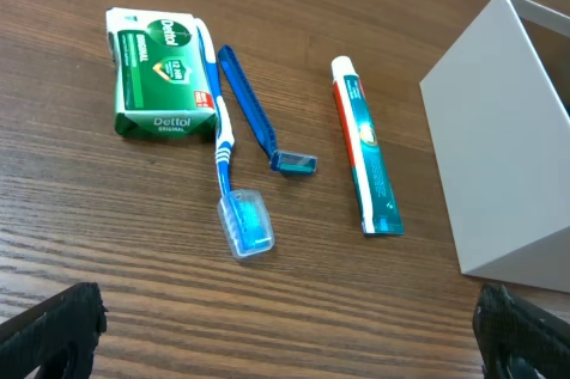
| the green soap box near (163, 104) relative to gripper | 0.070 metres left, then 0.008 metres up, then 0.137 metres forward |
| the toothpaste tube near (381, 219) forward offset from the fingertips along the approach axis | 0.136 metres |
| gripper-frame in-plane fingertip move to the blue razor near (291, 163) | 0.001 metres right, then 0.035 metres down |
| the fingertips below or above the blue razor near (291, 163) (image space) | below |
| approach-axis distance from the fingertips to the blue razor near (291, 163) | 0.150 metres |
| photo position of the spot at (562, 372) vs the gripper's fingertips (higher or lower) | lower |
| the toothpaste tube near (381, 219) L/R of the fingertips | right |
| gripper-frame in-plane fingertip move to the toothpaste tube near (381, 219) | 0.058 metres right, then 0.068 metres down |
